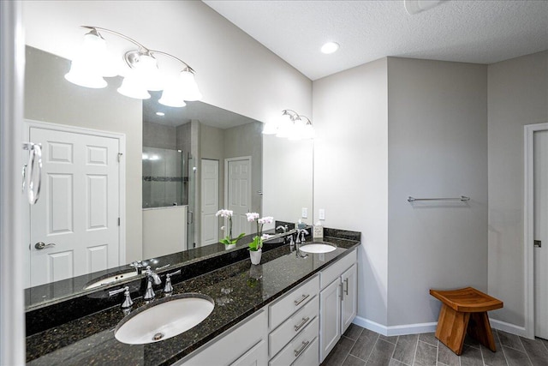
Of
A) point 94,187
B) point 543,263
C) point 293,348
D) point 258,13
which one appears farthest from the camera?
point 543,263

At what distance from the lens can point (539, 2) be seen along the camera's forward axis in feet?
5.31

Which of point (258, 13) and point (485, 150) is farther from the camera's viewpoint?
point (485, 150)

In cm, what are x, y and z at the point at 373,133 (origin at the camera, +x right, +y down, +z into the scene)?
(102, -51, 240)

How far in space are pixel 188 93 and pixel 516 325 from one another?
3.60m

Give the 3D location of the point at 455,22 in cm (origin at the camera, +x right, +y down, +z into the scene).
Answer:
(142, -125, 183)

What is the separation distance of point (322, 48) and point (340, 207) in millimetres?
1626

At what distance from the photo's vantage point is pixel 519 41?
2.07 meters

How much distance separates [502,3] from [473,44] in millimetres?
517

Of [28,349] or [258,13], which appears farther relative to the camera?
[258,13]

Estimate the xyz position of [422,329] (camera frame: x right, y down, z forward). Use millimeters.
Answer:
(1475, 1454, 2320)

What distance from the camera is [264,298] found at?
121 centimetres

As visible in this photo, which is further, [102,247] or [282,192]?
[282,192]

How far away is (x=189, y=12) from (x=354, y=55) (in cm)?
156

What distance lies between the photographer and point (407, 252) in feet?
7.62

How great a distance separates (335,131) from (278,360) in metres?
2.20

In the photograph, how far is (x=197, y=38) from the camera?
5.27 feet

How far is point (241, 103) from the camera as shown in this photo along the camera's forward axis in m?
1.94

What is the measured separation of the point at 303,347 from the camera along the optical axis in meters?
1.54

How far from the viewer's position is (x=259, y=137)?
214 centimetres

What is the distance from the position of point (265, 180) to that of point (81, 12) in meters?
1.59

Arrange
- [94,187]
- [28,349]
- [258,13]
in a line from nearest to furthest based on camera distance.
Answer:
1. [28,349]
2. [94,187]
3. [258,13]

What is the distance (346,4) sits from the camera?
1658 millimetres
